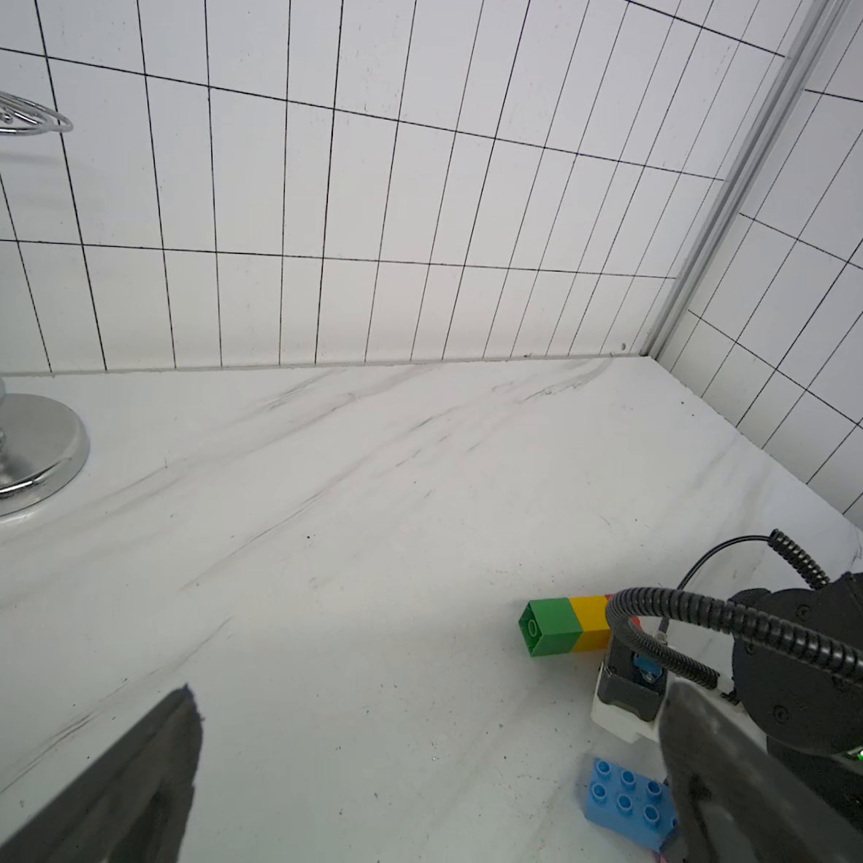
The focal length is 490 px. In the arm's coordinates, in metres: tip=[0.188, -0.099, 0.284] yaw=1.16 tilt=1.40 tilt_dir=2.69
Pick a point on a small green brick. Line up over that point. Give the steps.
Small green brick: at (548, 620)
Spot straight below the gripper: below the image
Gap right in the image ≈ 0.171 m
Gap up in the image ≈ 0.190 m
Image right, in the arm's axes = (cos(yaw), sin(yaw)) = (cos(1.16), sin(1.16)) = (0.399, 0.917)
Image up, in the arm's axes = (-sin(yaw), cos(yaw)) = (-0.917, 0.399)
Move = gap right × image right + gap up × image up = 0.171 × (0.399, 0.917) + 0.190 × (-0.917, 0.399) = (-0.106, 0.233) m
New position = tip + move = (0.188, -0.099) + (-0.106, 0.233) = (0.082, 0.134) m
Distance to move = √((-0.106)² + 0.233²) = 0.256 m
Lined up to begin with (within 0.02 m)? 0.256 ≥ 0.02, so no
